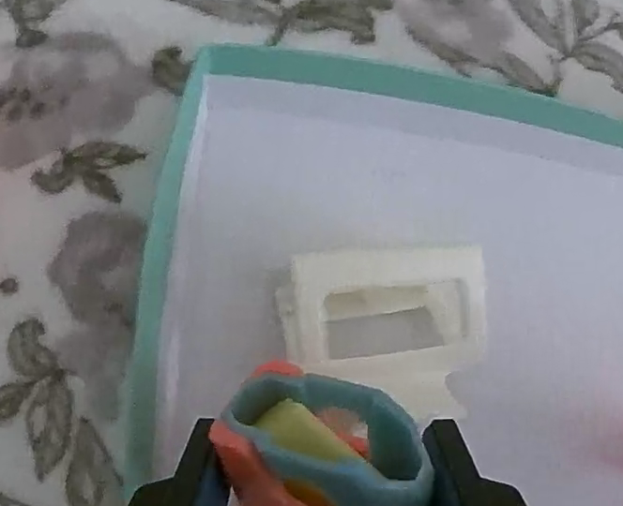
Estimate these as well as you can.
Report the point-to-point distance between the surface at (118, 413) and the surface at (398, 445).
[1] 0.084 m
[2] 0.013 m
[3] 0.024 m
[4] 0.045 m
1

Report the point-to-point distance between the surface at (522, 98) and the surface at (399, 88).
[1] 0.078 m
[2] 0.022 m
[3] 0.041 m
3

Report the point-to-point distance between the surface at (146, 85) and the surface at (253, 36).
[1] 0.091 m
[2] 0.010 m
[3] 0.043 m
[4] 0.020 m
3

